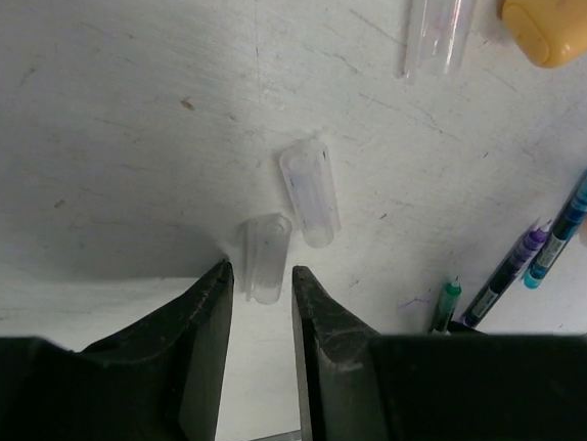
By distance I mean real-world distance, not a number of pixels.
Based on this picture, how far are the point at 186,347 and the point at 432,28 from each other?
0.321ft

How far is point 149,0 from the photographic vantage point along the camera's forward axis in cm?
7.8

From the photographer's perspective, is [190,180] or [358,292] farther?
[358,292]

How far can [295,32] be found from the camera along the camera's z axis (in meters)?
0.095

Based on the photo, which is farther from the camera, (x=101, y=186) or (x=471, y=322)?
(x=471, y=322)

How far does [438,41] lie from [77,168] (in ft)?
0.322

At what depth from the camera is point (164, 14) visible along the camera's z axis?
8.1 cm

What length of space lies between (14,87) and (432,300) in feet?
0.771

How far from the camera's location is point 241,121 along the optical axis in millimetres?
106

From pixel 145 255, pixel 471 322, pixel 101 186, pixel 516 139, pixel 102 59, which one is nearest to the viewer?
pixel 102 59

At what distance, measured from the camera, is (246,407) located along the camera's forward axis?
0.872 feet

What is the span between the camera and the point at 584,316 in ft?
1.507

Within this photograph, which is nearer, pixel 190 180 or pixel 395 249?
pixel 190 180

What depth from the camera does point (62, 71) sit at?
0.081 meters

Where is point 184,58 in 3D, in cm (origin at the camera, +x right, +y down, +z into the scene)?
(-2.4, -3.6, 8.9)

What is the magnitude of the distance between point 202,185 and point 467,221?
134 millimetres

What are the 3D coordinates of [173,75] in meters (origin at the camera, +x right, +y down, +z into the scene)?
(-0.027, -0.033, 0.091)

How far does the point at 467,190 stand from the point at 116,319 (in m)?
0.152

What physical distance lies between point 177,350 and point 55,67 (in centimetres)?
6.2

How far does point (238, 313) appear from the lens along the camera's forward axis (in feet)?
0.572

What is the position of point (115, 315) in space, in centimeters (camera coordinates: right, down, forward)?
(-6.6, 3.5, 14.4)

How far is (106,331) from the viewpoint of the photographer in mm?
148

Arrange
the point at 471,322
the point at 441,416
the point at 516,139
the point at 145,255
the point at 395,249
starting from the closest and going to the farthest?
1. the point at 441,416
2. the point at 145,255
3. the point at 516,139
4. the point at 395,249
5. the point at 471,322
